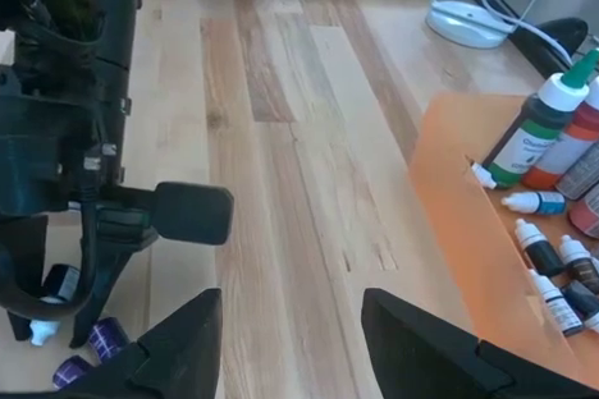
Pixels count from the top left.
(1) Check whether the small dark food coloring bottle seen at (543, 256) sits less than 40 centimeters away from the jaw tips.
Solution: yes
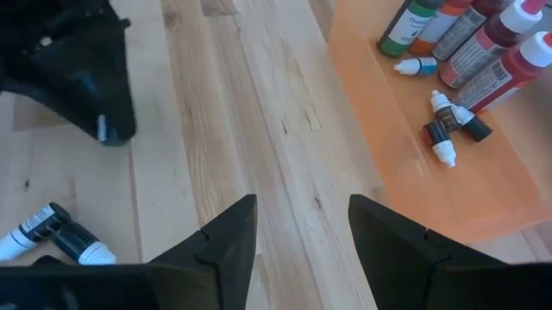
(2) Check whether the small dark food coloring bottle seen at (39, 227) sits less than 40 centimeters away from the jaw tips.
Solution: yes
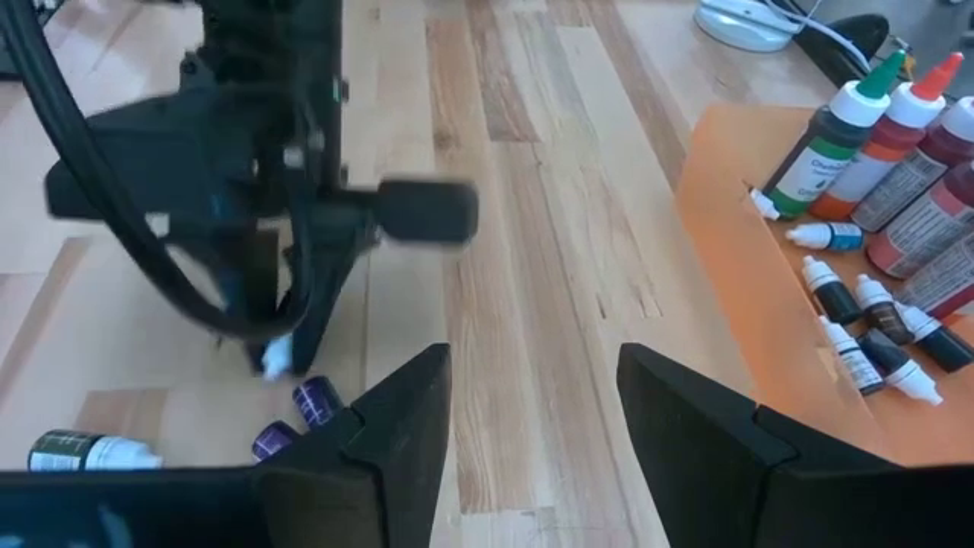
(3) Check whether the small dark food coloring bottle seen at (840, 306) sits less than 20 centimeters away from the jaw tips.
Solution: no
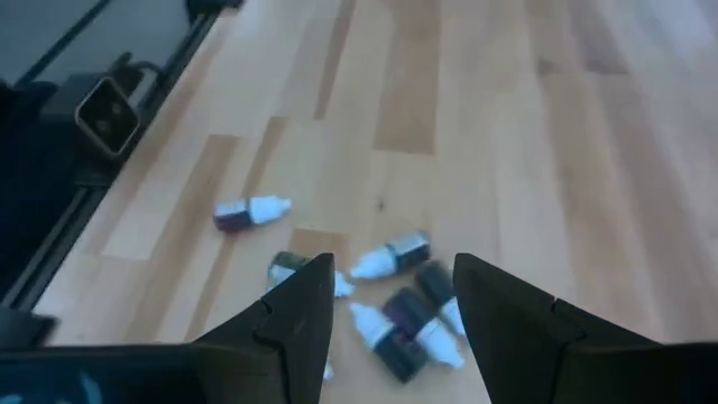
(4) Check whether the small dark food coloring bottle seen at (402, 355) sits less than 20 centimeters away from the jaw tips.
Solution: yes
